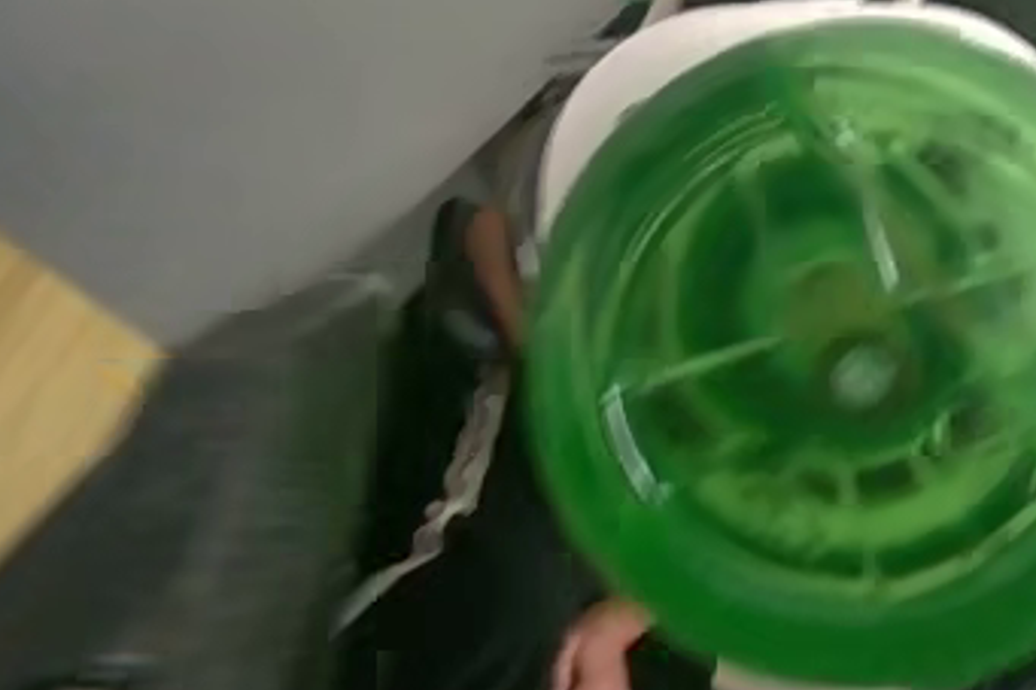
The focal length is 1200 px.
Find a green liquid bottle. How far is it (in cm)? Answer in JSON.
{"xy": [861, 348], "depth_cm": 9.2}
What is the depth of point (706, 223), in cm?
9.5
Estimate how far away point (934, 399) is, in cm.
9.0
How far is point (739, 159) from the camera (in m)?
0.095
